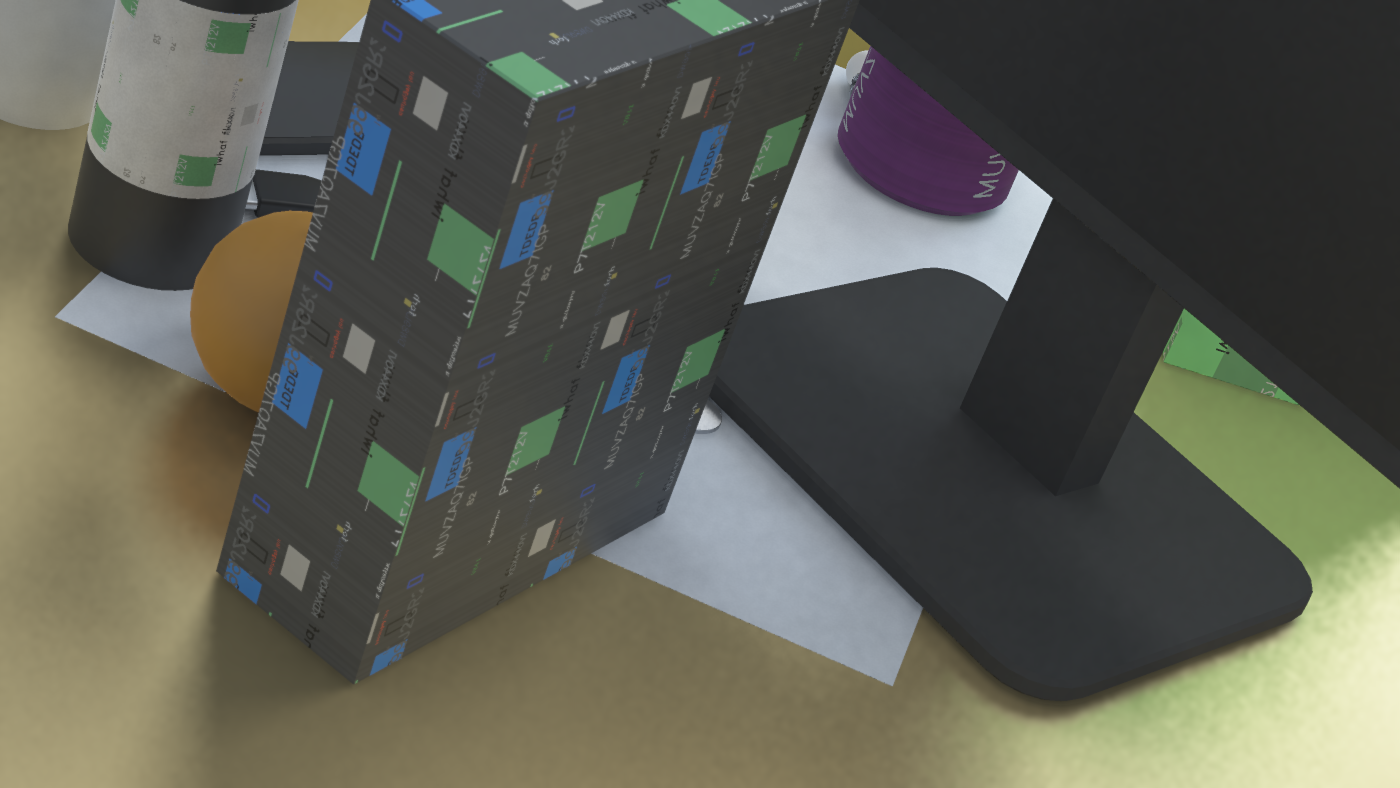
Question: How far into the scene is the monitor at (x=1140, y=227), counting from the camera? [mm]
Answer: I'd estimate 989 millimeters.

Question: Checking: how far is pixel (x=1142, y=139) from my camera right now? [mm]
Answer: Estimated at 981 millimeters.

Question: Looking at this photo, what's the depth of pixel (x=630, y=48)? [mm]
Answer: Roughly 790 millimeters.

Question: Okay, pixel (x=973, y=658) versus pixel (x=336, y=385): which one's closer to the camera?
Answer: The closer one is pixel (x=336, y=385).

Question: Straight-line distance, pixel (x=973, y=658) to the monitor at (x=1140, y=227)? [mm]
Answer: Straight line: 162 millimeters.

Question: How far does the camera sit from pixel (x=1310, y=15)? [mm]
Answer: That's 920 millimeters.

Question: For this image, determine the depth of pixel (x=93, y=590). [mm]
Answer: Pixel (x=93, y=590) sits about 867 millimeters away.

